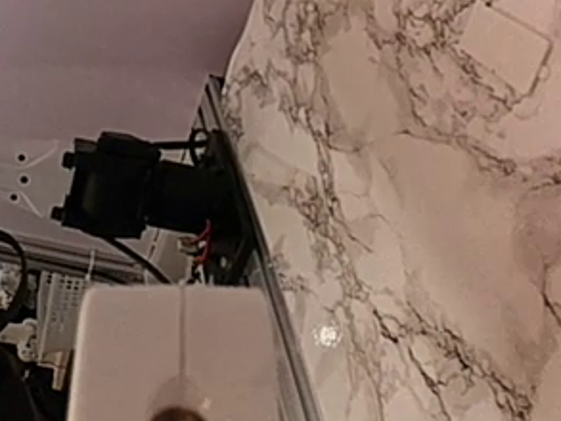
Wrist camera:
camera depth of the small flat white rectangle at pixel x=502, y=46: 27cm
pixel x=249, y=257 distance from lens: 53cm
Euclidean pixel x=261, y=106–the small flat white rectangle at pixel x=502, y=46: 32cm
camera depth of pixel x=550, y=381: 22cm
pixel x=261, y=106 depth (from camera): 57cm
pixel x=92, y=243 → pixel x=288, y=366 length: 50cm
lens-to-pixel x=92, y=243 distance: 85cm
